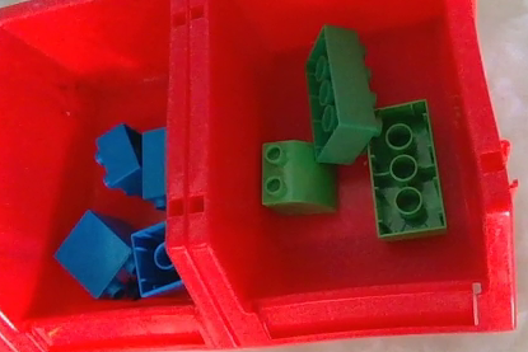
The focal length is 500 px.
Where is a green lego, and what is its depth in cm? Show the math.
Location: (342, 99)
Edges: (335, 27), (349, 162)
Span in pixels = √((349 − 335)² + (162 − 27)²) = 136 px
True span ≈ 6.8 cm
Distance from the camera = focal length × true span ÷ span in pixels = 500 × 6.8 ÷ 136 = 25.0 cm
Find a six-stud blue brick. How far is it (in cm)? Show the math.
Location: (97, 249)
Edges: (81, 284), (131, 234)
Span in pixels = √((131 − 81)² + (284 − 234)²) = 71 px
True span ≈ 3.5 cm
Distance from the camera = focal length × true span ÷ span in pixels = 500 × 3.5 ÷ 71 = 24.6 cm
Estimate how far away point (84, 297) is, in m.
0.26
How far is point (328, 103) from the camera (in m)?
0.24
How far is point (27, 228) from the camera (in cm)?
25.7
